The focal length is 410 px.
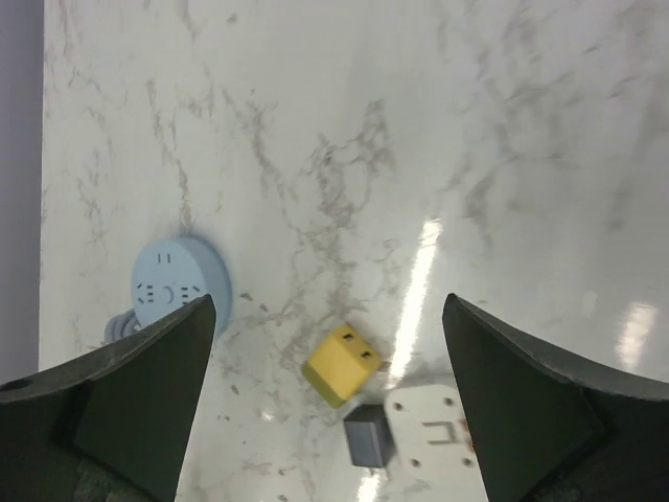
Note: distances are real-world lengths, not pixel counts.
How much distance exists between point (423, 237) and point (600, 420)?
213mm

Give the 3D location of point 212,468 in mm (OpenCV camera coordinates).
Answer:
(-120, 216, 405)

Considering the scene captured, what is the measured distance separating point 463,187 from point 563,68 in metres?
0.082

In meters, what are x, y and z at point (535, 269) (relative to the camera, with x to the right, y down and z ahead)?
(0.120, 0.010, 0.240)

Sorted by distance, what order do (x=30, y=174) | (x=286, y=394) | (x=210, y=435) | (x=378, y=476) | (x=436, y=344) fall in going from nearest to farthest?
(x=436, y=344) < (x=378, y=476) < (x=286, y=394) < (x=210, y=435) < (x=30, y=174)

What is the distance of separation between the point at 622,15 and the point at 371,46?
0.460 ft

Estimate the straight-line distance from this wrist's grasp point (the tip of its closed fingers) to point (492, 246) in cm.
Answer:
14.5

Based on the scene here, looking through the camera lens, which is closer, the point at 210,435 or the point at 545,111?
the point at 545,111

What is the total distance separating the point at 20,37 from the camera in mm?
483

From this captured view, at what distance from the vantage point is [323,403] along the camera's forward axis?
1.076 ft

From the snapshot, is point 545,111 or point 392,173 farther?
point 392,173

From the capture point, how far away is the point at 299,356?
0.334m

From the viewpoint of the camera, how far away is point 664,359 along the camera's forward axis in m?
0.214

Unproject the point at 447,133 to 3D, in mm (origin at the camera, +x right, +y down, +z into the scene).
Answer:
(72, -75, 256)

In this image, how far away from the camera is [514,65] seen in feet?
0.766

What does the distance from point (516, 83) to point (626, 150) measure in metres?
0.069

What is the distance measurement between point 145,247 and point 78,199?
0.160 metres

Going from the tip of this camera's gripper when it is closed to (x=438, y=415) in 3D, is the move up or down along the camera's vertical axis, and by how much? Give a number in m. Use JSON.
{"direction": "down", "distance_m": 0.085}

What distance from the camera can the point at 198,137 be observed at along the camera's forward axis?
0.363 m

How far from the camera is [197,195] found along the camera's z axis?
1.217ft

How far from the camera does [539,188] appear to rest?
23.4 cm

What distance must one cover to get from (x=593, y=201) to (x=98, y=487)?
9.77 inches

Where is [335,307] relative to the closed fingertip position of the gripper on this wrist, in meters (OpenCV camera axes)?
(0.004, 0.022, 0.163)

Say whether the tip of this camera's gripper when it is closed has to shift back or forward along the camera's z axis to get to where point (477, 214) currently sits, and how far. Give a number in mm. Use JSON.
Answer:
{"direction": "forward", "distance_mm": 104}

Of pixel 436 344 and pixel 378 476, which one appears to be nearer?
pixel 436 344

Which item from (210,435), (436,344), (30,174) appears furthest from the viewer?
(30,174)

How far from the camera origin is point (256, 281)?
13.70 inches
